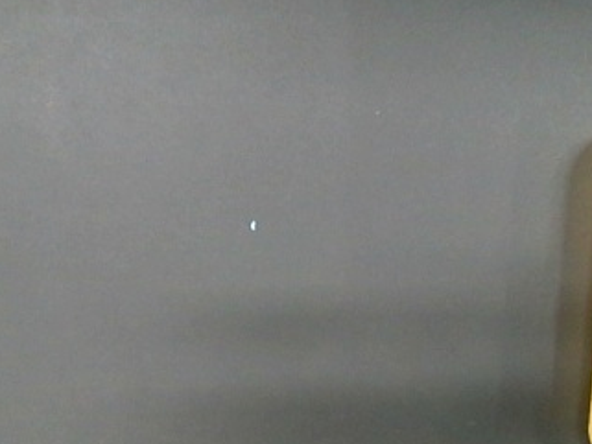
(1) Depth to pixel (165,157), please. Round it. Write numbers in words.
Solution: fifty-three centimetres
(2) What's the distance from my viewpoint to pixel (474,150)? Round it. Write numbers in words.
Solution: fifty-six centimetres
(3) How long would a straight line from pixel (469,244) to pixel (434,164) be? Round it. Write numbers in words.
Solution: seven centimetres
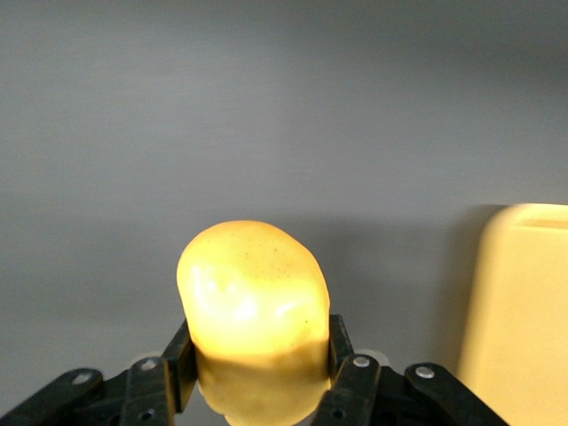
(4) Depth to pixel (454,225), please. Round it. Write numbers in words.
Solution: thirty-two centimetres
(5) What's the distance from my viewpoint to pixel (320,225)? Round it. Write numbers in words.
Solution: thirty-one centimetres
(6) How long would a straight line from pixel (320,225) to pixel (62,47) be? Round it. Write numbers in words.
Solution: twenty-six centimetres
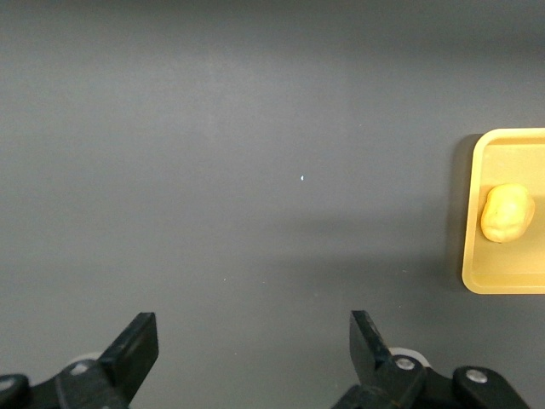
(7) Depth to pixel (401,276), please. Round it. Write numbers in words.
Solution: fifty-seven centimetres
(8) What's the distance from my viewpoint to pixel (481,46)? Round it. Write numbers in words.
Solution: forty-nine centimetres
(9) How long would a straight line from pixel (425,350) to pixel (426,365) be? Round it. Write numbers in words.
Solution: fifty-seven centimetres
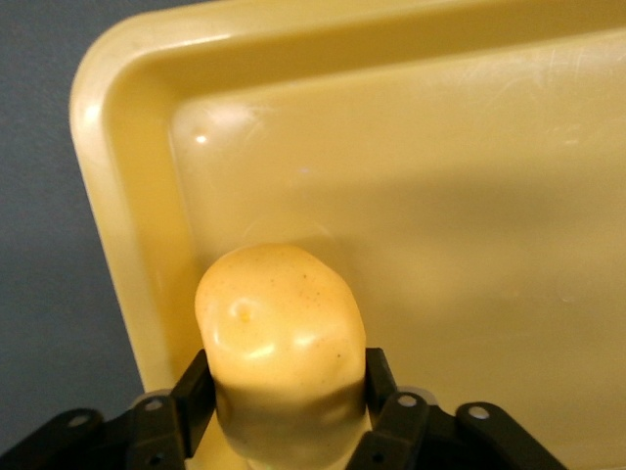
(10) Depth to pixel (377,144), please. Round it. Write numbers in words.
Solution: sixteen centimetres
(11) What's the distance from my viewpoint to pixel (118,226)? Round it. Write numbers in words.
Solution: fourteen centimetres
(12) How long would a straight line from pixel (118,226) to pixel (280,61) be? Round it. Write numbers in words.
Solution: nine centimetres
